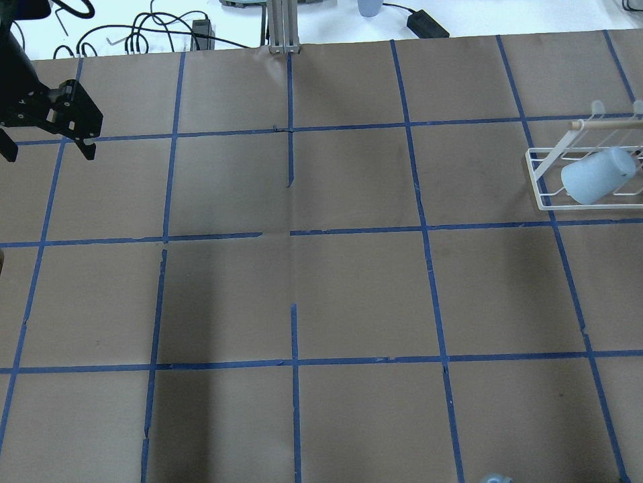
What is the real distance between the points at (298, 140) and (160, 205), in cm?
30.9
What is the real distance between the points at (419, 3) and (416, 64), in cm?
30.2
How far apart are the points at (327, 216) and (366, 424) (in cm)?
37.3
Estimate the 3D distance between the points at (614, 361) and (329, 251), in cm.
49.5
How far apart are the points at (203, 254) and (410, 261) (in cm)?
38.0
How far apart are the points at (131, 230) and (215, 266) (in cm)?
18.4
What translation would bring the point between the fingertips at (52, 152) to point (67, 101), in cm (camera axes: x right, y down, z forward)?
6.1, -3.0, -9.6
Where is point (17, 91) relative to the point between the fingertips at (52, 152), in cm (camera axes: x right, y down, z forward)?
2.8, -3.1, -12.2
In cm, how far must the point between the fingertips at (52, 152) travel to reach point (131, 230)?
37.0
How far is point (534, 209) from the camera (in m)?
0.874
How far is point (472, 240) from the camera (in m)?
0.858
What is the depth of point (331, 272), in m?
0.845
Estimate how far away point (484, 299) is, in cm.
80.9
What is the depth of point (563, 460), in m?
0.707
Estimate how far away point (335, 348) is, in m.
0.792
